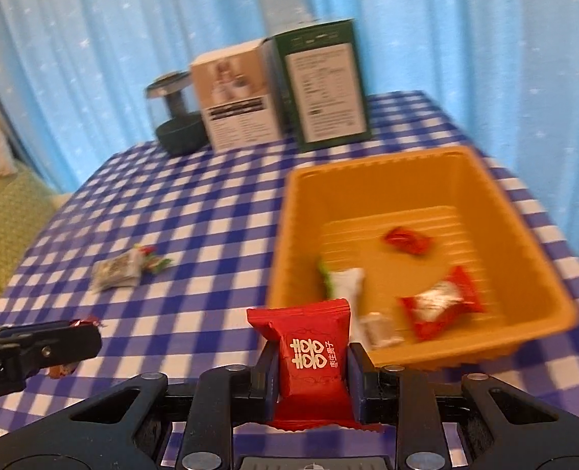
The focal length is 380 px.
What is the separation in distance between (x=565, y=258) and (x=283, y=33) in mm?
483

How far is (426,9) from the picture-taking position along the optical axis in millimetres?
693

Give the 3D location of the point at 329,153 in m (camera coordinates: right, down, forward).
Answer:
(0.063, -0.132, 0.610)

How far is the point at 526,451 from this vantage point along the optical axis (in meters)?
0.05

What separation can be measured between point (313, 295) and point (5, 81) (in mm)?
1609

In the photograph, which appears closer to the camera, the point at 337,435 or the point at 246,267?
the point at 337,435

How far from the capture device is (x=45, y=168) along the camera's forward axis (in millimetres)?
1427

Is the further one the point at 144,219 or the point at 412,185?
the point at 144,219

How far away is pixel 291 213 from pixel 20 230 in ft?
4.17

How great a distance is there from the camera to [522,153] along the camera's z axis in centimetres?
83.4

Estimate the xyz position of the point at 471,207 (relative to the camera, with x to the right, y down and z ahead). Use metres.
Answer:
(0.195, -0.032, 0.381)

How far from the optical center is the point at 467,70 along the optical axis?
2.592ft

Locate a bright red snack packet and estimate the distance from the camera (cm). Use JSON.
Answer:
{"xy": [311, 356], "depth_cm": 12.9}

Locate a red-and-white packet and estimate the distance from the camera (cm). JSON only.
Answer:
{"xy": [439, 308], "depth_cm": 28.6}

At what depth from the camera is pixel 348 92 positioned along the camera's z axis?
1.881 feet

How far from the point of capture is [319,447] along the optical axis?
0.25m

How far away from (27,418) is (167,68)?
3.129 feet

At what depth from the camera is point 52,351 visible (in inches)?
6.01

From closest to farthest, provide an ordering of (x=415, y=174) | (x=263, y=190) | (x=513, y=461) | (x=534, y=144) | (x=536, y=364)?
(x=513, y=461)
(x=536, y=364)
(x=415, y=174)
(x=263, y=190)
(x=534, y=144)

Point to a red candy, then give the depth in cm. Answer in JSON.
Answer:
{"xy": [409, 239], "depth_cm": 37.9}
